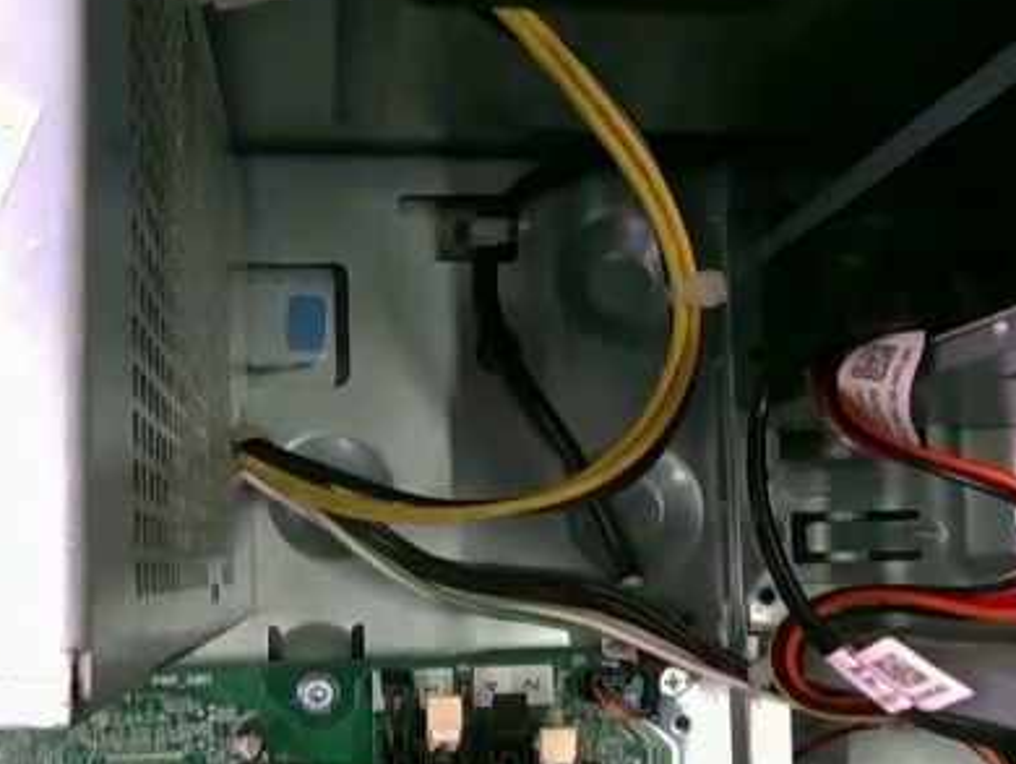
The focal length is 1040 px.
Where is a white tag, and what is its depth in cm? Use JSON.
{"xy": [879, 371], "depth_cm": 16.0}
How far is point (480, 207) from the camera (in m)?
0.226
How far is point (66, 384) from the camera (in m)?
0.066
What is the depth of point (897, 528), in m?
0.223
